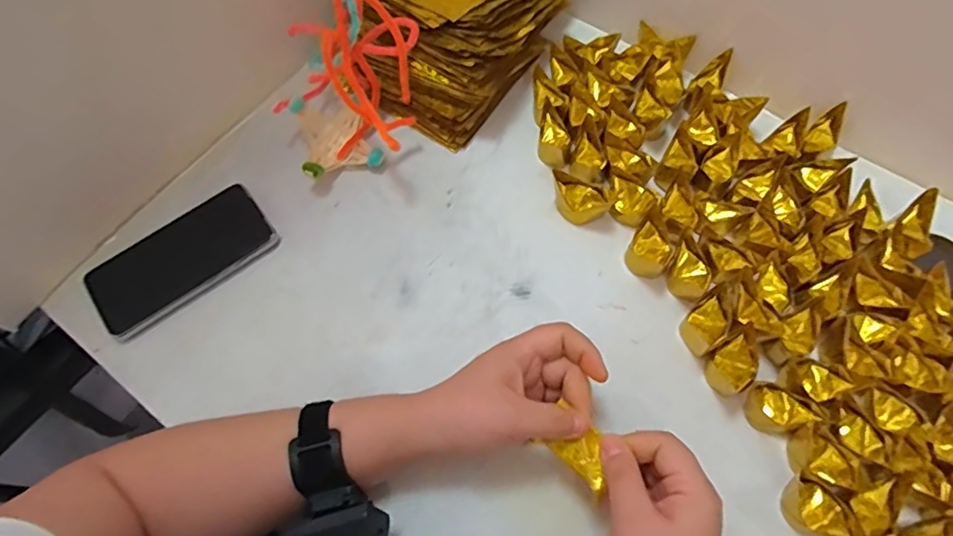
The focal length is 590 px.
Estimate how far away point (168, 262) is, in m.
0.528
